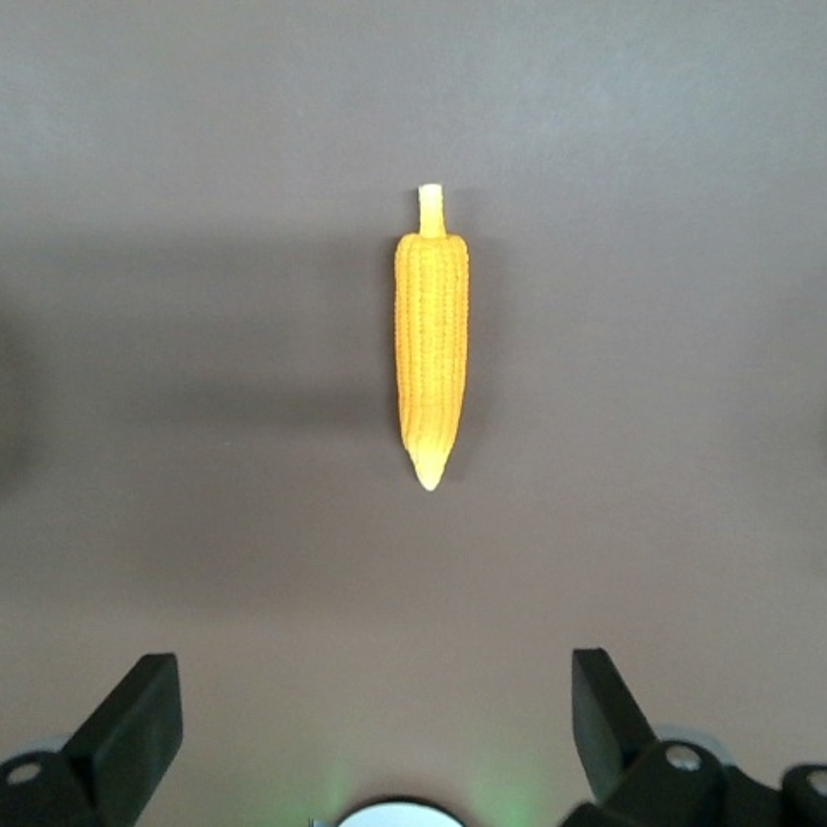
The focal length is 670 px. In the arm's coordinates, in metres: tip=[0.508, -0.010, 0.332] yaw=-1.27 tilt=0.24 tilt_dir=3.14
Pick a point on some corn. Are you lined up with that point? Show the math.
Corn: at (431, 336)
Going straight down, the gripper lands at: (434, 358)
Offset right in the picture ≈ -0.002 m
Offset up in the picture ≈ 0.014 m
Picture right, in the arm's axes = (cos(yaw), sin(yaw)) = (cos(-1.27), sin(-1.27)) = (0.296, -0.955)
Picture up, in the arm's axes = (-sin(yaw), cos(yaw)) = (0.955, 0.296)
Move = offset right × picture right + offset up × picture up = -0.002 × (0.296, -0.955) + 0.014 × (0.955, 0.296) = (0.013, 0.006) m
Goal = tip + move = (0.508, -0.010) + (0.013, 0.006) = (0.521, -0.004) m
Distance to move = √(0.013² + 0.006²) = 0.014 m
Lined up (within 0.02 m)? 0.014 < 0.02, so yes
